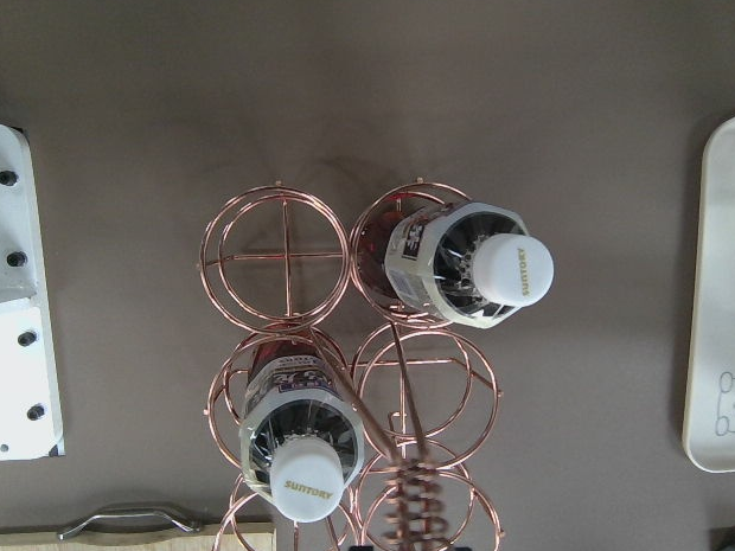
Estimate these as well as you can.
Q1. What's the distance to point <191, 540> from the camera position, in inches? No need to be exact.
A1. 18 inches.

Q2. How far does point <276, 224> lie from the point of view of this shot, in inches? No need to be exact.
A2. 17 inches.

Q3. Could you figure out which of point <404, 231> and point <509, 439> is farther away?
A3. Point <509, 439>.

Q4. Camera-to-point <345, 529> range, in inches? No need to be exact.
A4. 18 inches.

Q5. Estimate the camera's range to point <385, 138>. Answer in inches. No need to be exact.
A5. 17 inches.

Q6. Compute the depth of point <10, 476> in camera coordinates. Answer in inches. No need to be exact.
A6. 18 inches.

